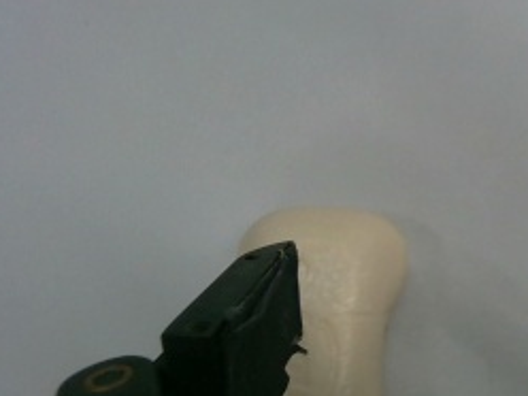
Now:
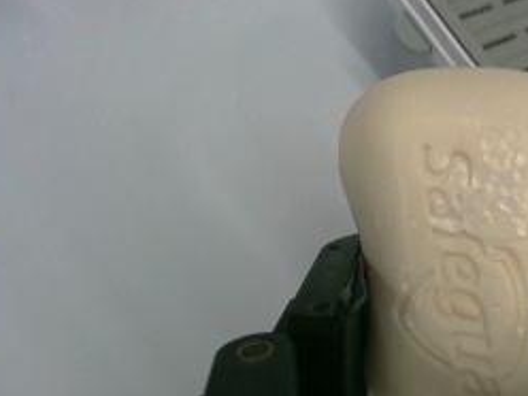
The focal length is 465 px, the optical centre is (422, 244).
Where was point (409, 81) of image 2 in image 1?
moved
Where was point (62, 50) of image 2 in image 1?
out of view
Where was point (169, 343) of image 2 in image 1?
[146, 166]
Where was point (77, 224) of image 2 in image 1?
[15, 66]
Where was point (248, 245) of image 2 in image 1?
[216, 53]
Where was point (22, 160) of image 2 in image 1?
out of view
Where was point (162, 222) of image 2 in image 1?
[115, 47]
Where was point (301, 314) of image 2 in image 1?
on the gripper
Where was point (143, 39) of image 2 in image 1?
out of view
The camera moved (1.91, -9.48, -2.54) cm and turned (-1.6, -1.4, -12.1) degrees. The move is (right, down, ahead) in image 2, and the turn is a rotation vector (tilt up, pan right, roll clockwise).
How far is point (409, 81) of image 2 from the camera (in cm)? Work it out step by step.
Match in image 1: it moved, so can't triangulate
Depth by eye ≈ 8.6 cm
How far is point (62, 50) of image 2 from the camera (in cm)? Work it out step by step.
Match in image 1: out of view, so can't triangulate
Depth by eye ≈ 21.8 cm
